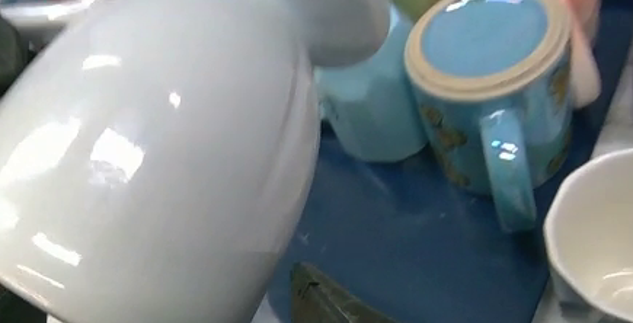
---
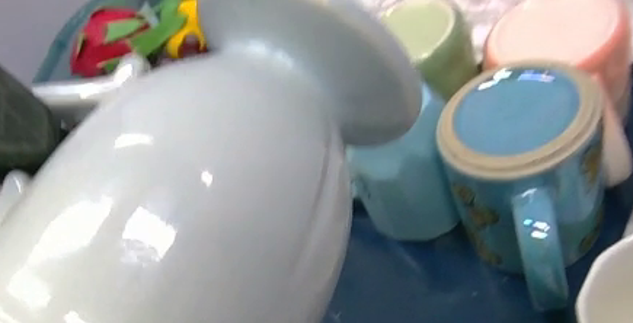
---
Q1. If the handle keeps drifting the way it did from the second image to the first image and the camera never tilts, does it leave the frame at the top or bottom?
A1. Top.

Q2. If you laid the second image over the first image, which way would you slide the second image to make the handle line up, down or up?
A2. Up.

